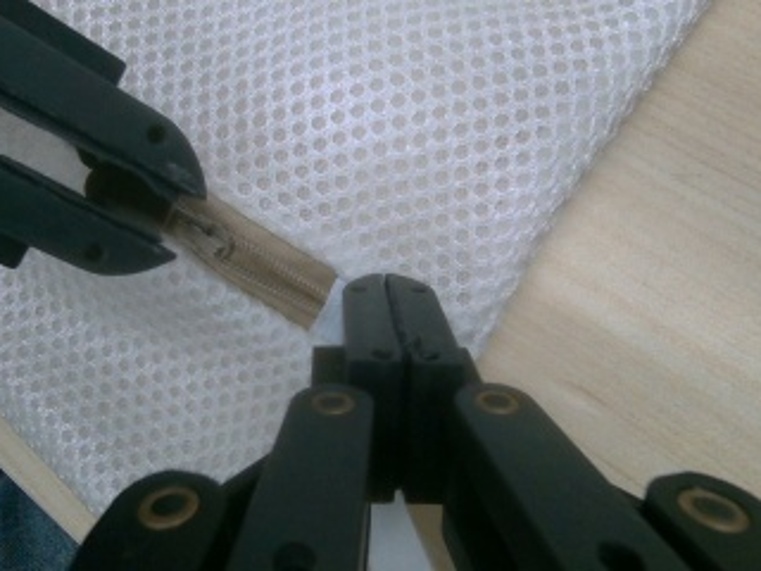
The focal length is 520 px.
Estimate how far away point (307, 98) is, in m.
0.116
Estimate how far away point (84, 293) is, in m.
0.118
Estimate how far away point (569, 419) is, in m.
0.105
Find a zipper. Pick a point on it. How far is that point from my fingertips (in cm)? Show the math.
Where the fingertips would meet: pixel (377, 315), depth ≈ 11.2 cm
Zipper: pixel (262, 265), depth ≈ 11.2 cm
Ahead = object depth - fingertip depth = 11.2 - 11.2 = 0.0 cm
Right of the fingertips ≈ -2.5 cm
Down from the fingertips ≈ -1.1 cm
Distance = sqrt(ahead^2 + right^2 + down^2) = sqrt(0.0^2 + (-2.5)^2 + (-1.1)^2) = 2.7 cm
